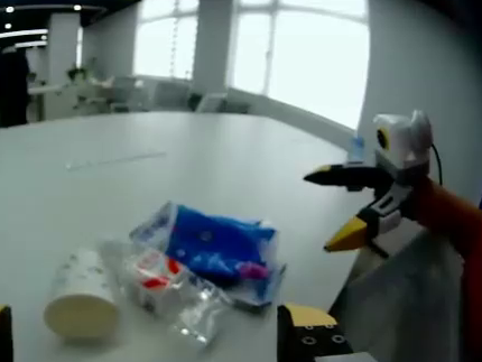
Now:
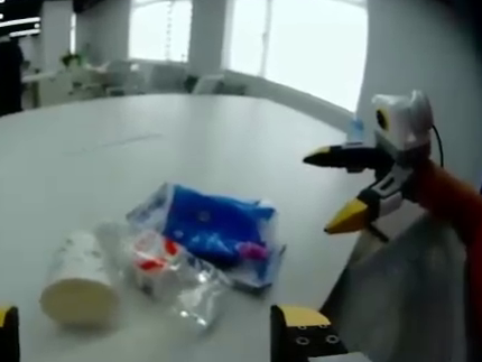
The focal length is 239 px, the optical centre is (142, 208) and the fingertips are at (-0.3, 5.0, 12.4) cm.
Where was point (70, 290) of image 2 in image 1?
[73, 306]
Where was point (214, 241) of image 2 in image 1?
[215, 261]
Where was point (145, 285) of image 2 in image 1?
[147, 302]
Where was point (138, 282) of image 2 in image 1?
[140, 300]
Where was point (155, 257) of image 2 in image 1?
[158, 275]
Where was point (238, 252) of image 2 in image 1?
[238, 272]
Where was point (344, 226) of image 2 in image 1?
[344, 244]
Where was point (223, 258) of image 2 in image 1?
[224, 277]
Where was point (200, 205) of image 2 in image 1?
[202, 225]
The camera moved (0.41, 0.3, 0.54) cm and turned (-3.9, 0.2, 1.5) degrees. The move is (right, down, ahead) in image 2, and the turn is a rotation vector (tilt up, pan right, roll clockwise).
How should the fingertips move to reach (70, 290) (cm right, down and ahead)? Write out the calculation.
Match in image 1: (73, 306)
Lens distortion: too large to triangulate
Depth ≈ 18.8 cm
Right of the camera ≈ -6.2 cm
Down from the camera ≈ 7.0 cm
Offset = (right, down, depth) - fingertips = (-6.2, 7.0, 18.8) - (-0.3, 5.0, 12.4) = (-5.9, 2.0, 6.4) cm
Would the fingertips close on that exact spot? no
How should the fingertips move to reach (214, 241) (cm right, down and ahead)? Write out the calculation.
Match in image 1: (215, 261)
Lens distortion: small
Corrected for the turn = (215, 261) rotated by (3.9, -0.2, -1.5) degrees = (214, 242)
Disparity in y = 242 - 241 = 1 px, too small to triangulate
Depth ≈ 26.9 cm
Right of the camera ≈ 8.4 cm
Down from the camera ≈ 3.9 cm
Offset = (right, down, depth) - fingertips = (8.4, 3.9, 26.9) - (-0.3, 5.0, 12.4) = (8.7, -1.1, 14.5) cm
Would the fingertips close on that exact spot? no
